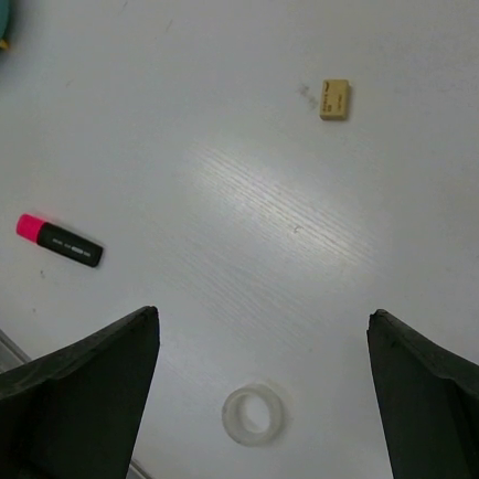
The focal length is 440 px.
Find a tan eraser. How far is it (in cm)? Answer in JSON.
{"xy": [334, 99], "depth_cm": 37.8}
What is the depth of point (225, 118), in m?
0.419
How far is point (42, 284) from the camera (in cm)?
47.1
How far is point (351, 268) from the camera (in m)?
0.375
